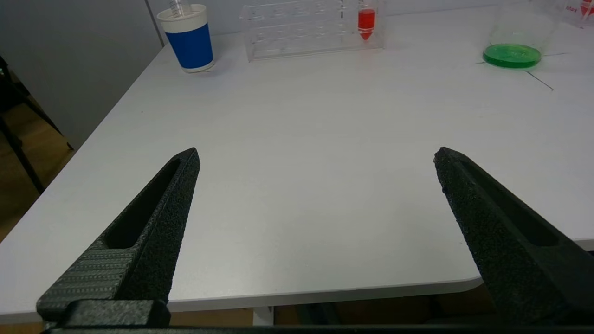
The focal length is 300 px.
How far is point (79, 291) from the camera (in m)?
0.06
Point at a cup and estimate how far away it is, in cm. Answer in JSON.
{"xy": [186, 28], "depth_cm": 47.0}
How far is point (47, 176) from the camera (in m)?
1.63
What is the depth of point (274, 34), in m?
0.56
